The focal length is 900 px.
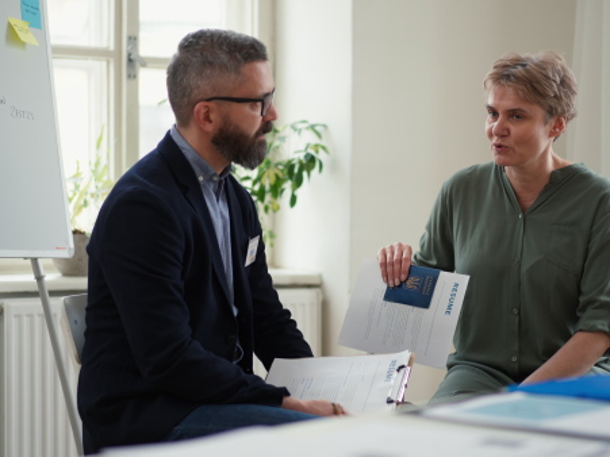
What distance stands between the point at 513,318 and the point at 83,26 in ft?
7.18

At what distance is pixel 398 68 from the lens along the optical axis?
3.27m

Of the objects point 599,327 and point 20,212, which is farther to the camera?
point 20,212

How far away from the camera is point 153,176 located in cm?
183

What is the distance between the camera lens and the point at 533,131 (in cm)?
215

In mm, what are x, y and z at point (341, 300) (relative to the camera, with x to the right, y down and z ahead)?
(134, 265, 3286)

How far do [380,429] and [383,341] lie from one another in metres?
1.24

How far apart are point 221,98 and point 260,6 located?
187cm

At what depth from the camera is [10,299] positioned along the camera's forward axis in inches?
118

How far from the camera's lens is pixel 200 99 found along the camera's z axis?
1962mm

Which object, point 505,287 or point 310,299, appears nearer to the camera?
point 505,287

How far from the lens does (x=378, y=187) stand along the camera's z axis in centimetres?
326

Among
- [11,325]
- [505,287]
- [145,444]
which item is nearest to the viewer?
[145,444]

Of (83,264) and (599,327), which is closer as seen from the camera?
(599,327)

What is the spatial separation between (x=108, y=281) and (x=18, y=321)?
4.55ft

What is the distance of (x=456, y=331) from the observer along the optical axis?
7.46 ft

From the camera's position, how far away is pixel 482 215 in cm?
225

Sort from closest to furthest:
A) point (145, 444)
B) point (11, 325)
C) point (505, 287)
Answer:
1. point (145, 444)
2. point (505, 287)
3. point (11, 325)

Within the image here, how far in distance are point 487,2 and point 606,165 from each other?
851mm

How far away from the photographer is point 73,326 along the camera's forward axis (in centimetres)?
194

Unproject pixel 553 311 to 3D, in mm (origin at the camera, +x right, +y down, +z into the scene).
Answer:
(590, 197, 2113)

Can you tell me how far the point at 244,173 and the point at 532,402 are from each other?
2.63 m

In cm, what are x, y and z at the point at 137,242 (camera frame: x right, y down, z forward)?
(-31, 3, 169)
